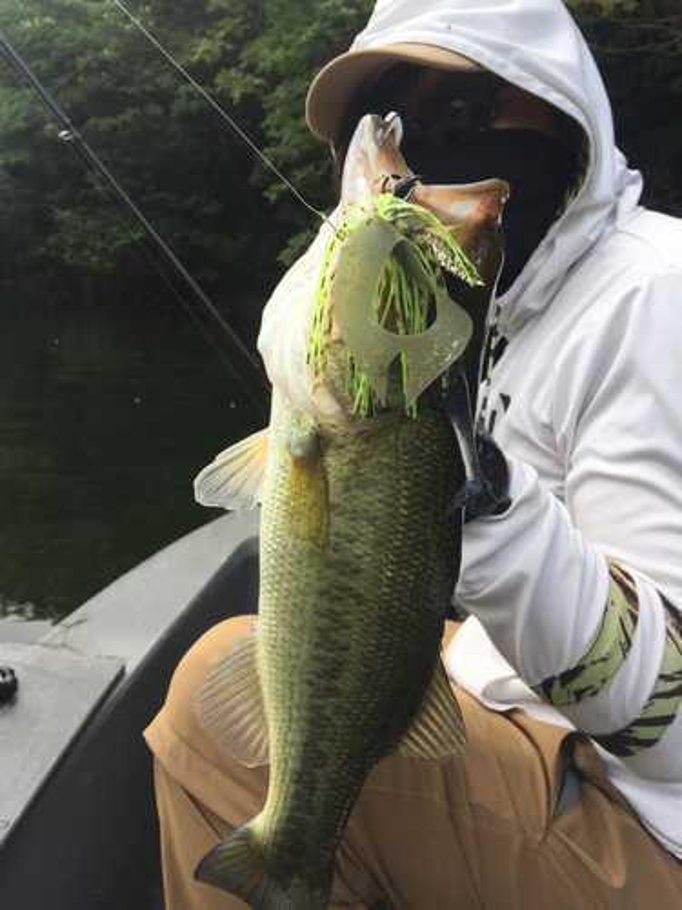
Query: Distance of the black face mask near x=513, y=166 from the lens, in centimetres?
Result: about 101.2 cm
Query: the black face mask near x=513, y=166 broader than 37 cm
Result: nope
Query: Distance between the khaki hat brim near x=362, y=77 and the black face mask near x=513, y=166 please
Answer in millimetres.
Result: about 163 mm
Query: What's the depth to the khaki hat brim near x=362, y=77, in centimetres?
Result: about 102.2 cm
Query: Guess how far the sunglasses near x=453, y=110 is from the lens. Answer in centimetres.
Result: about 101.0 cm
